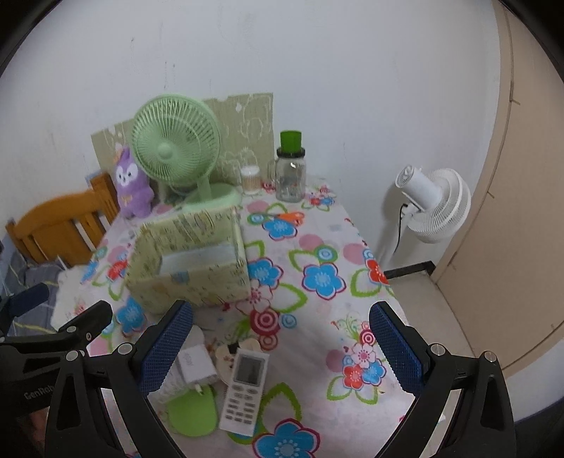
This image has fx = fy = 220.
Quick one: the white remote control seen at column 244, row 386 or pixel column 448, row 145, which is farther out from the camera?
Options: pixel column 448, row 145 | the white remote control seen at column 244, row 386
pixel column 448, row 145
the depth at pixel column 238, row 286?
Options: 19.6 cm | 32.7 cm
32.7 cm
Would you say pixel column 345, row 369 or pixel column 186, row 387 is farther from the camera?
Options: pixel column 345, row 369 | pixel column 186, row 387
pixel column 345, row 369
